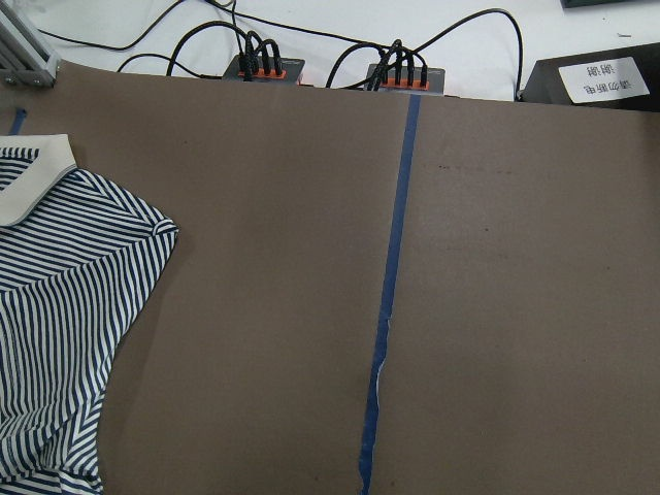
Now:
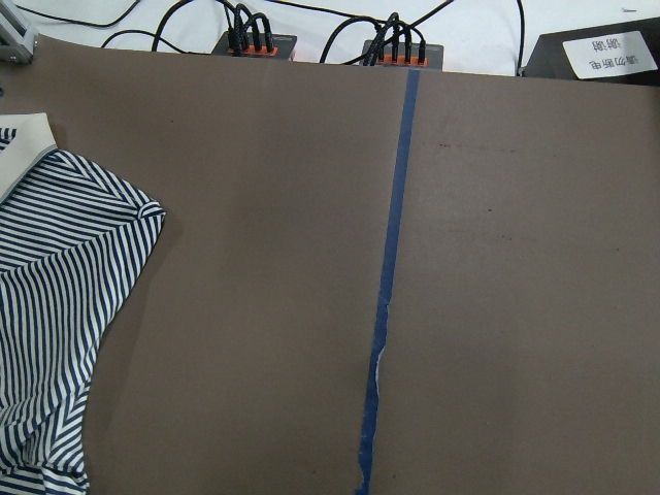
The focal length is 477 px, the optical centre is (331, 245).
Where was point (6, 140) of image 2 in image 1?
[29, 160]
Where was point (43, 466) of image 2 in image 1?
[60, 470]
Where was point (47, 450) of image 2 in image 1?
[64, 454]
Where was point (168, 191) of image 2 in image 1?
[181, 209]
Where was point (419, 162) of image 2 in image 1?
[419, 183]
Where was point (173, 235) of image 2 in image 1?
[186, 251]
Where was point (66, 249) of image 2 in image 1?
[84, 263]
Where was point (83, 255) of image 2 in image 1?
[100, 269]
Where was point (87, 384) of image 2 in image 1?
[102, 391]
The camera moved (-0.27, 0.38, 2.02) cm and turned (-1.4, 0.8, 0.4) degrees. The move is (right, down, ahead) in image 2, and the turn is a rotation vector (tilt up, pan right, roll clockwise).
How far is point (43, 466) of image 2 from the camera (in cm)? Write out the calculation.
In image 1: (60, 470)
Lens distortion: small
With the camera's turn undone = (60, 470) rotated by (1.4, -0.8, -0.4) degrees = (56, 460)
Parallax in x = 56 - 43 = 13 px
Pixels from centre = 56 - 331 = -275 px
Depth = (focal length * move right - pixels from centre * move ahead) / parallax = (477 * (-0.27) - (-275) * 2.02) / 13 = (-128.79 - (-555.5)) / 13 = 426.71 / 13 = 32.8 cm
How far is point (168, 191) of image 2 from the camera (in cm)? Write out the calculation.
In image 1: (181, 209)
Lens distortion: small
With the camera's turn undone = (181, 209) rotated by (1.4, -0.8, -0.4) degrees = (173, 198)
Parallax in y = 198 - 191 = 7 px, too small to triangulate
Estimated depth ≈ 42.0 cm
